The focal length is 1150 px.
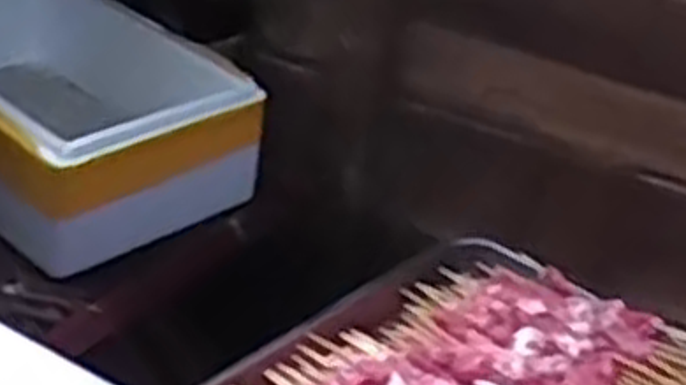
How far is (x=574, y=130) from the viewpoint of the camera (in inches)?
39.23

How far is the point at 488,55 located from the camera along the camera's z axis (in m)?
1.01

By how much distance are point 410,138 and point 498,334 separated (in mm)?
360

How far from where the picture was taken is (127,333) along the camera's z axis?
112.3 centimetres

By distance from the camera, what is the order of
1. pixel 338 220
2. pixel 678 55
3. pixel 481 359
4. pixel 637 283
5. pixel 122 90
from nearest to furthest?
pixel 481 359 < pixel 678 55 < pixel 637 283 < pixel 122 90 < pixel 338 220

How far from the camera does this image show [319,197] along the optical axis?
4.341ft

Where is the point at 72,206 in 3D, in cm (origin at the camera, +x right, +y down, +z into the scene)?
(-21.2, 1.1, 89.8)

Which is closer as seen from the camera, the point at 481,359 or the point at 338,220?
the point at 481,359

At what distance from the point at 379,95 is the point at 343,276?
0.35 meters

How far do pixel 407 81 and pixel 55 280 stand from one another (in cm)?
36.2

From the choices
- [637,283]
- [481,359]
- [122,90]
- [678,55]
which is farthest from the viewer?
[122,90]

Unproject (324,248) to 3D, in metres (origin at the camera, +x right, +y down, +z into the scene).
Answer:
(-0.022, 0.067, 1.360)

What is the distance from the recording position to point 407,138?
108.0 cm

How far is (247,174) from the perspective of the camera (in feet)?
3.41

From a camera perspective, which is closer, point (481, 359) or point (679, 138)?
point (481, 359)

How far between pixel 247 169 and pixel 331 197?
291 millimetres

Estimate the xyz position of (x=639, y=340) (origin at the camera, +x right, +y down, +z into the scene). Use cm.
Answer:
(21.3, 10.6, 83.0)

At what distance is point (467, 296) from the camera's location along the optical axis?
30.87 inches

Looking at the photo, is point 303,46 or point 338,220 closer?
point 303,46

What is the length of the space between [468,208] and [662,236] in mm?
179

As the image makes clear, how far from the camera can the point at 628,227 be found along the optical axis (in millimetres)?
1007

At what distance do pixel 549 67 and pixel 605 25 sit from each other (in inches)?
2.55

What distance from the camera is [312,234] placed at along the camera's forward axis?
4.454 ft
